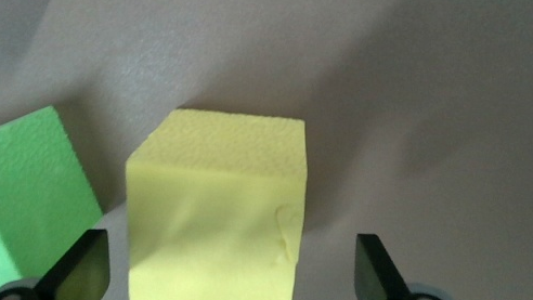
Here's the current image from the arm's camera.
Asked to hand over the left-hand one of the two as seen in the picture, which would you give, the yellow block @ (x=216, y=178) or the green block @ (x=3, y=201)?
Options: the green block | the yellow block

the green block

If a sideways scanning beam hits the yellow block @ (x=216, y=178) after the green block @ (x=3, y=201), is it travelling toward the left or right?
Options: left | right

right

